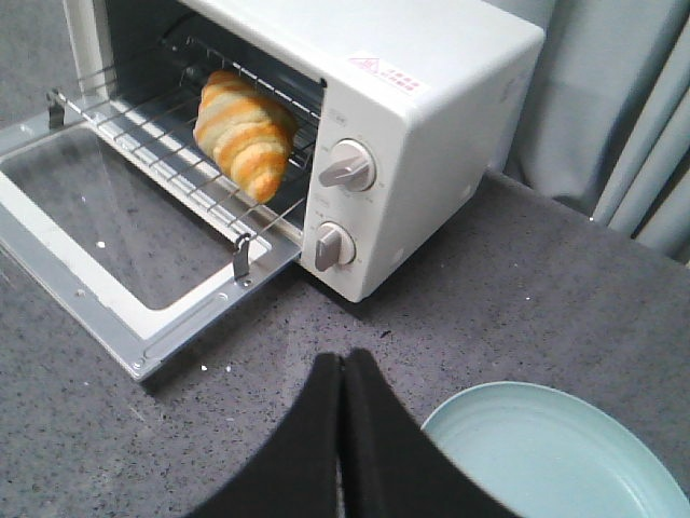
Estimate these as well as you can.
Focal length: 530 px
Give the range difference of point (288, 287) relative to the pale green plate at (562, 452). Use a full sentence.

Point (288, 287) sits deeper in the scene than the pale green plate at (562, 452), by 6.5 centimetres.

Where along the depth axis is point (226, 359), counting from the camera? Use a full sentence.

From where the picture was taken, point (226, 359) is about 40.6 centimetres away.

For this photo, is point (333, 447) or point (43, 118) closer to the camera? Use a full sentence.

In this photo, of point (333, 447) and point (43, 118), the one closer to the camera is point (333, 447).

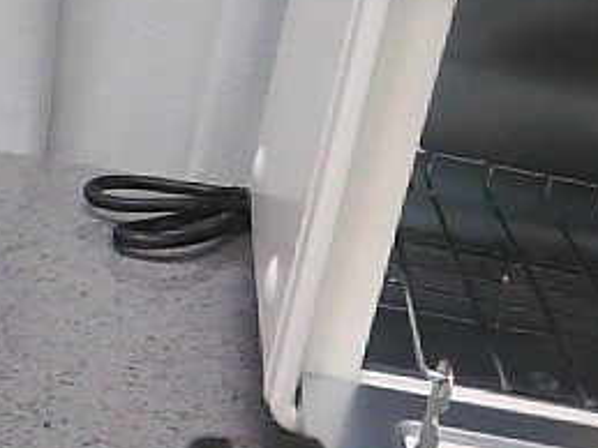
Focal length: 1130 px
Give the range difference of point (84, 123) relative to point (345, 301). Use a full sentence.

Point (84, 123) sits deeper in the scene than point (345, 301), by 28.5 centimetres.

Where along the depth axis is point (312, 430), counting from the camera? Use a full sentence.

From where the picture was taken, point (312, 430) is about 32.6 centimetres away.

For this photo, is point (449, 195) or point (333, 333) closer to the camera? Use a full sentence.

In this photo, of point (449, 195) and point (333, 333), the one closer to the camera is point (333, 333).

